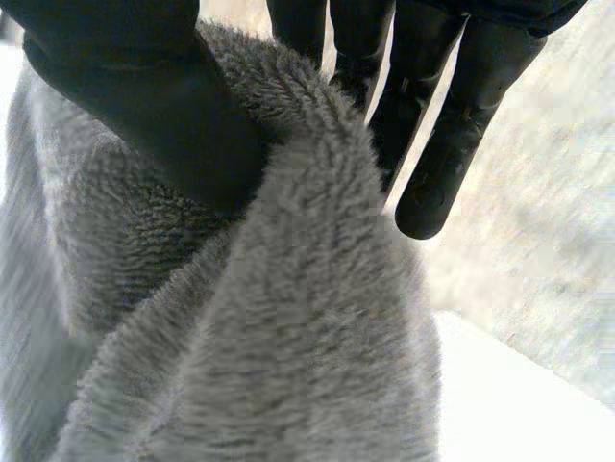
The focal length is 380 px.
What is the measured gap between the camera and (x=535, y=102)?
1.466ft

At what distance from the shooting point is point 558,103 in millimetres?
440

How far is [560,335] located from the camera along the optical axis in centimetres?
46.9

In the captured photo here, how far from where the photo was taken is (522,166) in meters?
0.459

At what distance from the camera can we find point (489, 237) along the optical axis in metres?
0.480

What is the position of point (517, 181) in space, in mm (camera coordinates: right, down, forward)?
(263, -57, 463)

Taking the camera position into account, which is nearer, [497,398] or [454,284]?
[497,398]

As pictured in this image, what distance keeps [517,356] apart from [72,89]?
0.554 meters

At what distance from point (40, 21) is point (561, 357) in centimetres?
58.4

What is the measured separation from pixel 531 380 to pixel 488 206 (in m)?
0.215

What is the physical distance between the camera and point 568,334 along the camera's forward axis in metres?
0.466

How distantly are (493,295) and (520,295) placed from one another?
0.031m

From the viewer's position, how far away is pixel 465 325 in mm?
496

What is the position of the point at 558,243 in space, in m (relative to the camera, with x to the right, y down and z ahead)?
(0.310, 0.018, 0.457)

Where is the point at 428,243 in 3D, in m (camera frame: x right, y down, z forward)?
(0.165, 0.020, 0.503)

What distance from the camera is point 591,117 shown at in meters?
0.432

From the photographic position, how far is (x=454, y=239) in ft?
1.617

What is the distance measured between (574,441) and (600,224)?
240 millimetres

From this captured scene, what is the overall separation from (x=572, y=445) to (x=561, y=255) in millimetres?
207
